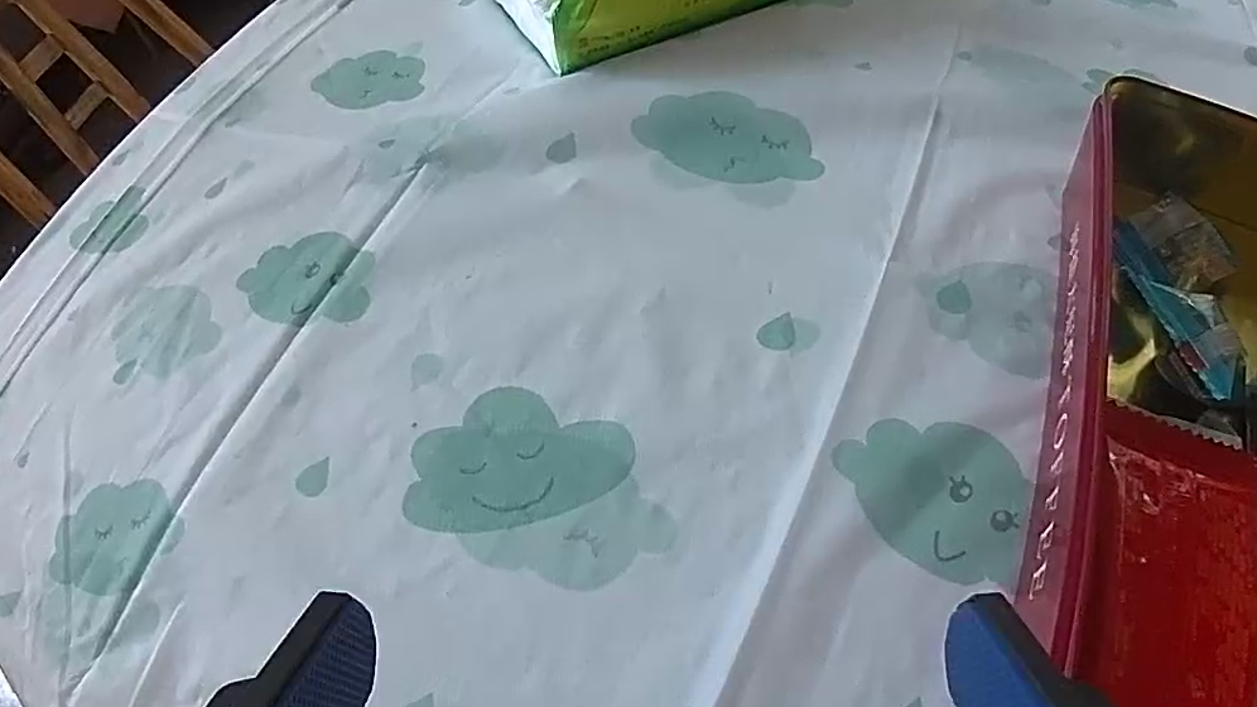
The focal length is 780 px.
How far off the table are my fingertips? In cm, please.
6.3

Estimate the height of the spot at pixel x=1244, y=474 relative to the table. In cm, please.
3.0

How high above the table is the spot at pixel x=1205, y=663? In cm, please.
3.2

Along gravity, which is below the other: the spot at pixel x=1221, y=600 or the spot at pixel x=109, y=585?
spot at pixel x=109, y=585

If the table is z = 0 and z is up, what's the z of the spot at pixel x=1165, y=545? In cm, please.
3.4

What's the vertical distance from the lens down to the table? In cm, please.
19.1

